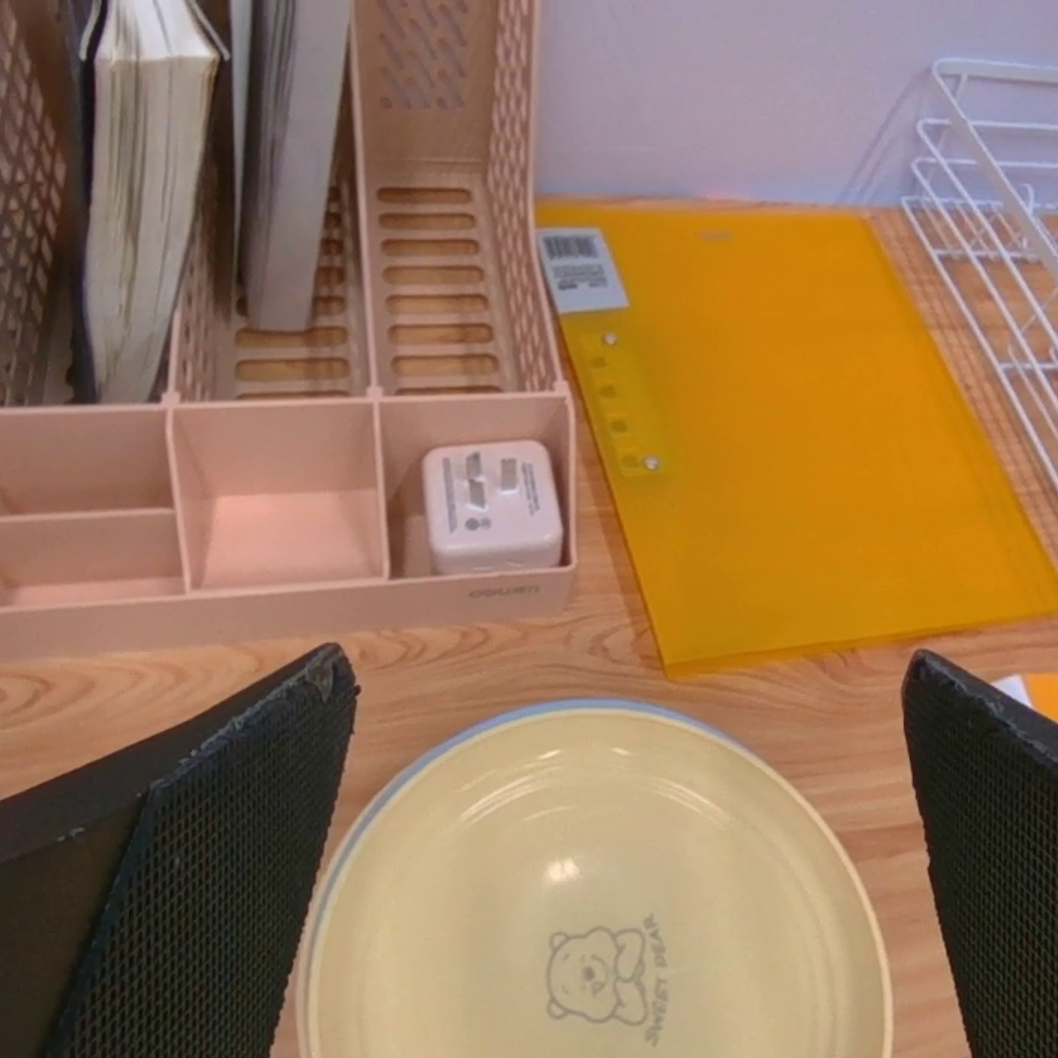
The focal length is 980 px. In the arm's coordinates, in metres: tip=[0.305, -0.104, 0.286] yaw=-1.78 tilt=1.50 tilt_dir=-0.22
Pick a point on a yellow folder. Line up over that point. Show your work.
Yellow folder: pixel (827, 529)
Going straight down, the gripper lands at: (513, 1007)
Error right in the image: about 0.147 m
Error up in the image: about 0.238 m
Image right, in the arm's axes = (cos(yaw), sin(yaw)) = (cos(-1.78), sin(-1.78)) = (-0.208, -0.978)
Image up, in the arm's axes = (-sin(yaw), cos(yaw)) = (0.978, -0.208)
Move = error right * image right + error up * image up = 0.147 * (-0.208, -0.978) + 0.238 * (0.978, -0.208) = (0.202, -0.193) m
New position = tip + move = (0.305, -0.104) + (0.202, -0.193) = (0.507, -0.297) m
Length of the move = sqrt(0.202^2 + (-0.193)^2) = 0.279 m
Already lined up (within 0.02 m)? 0.279 >= 0.02, so no
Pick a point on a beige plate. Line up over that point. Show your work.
Beige plate: pixel (594, 916)
Going straight down, the gripper lands at: (513, 1007)
Error right in the image: about 0.030 m
Error up in the image: about 0.036 m
Image right, in the arm's axes = (cos(yaw), sin(yaw)) = (cos(-1.78), sin(-1.78)) = (-0.208, -0.978)
Image up, in the arm's axes = (-sin(yaw), cos(yaw)) = (0.978, -0.208)
Move = error right * image right + error up * image up = 0.030 * (-0.208, -0.978) + 0.036 * (0.978, -0.208) = (0.029, -0.037) m
New position = tip + move = (0.305, -0.104) + (0.029, -0.037) = (0.334, -0.141) m
Length of the move = sqrt(0.029^2 + (-0.037)^2) = 0.047 m
Already lined up (within 0.02 m)? 0.047 >= 0.02, so no
